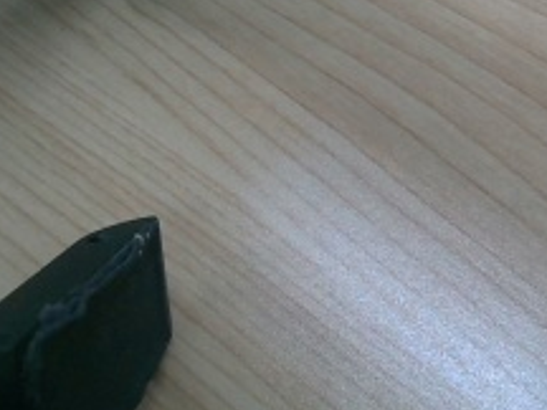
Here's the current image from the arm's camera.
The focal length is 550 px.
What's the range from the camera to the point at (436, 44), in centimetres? 12.7 centimetres
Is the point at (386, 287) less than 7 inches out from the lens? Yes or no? yes
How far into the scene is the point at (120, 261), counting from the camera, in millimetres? 78 millimetres
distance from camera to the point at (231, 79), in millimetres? 130 millimetres
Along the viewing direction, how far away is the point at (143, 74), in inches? 5.3 inches
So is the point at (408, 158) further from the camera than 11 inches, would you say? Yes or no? no
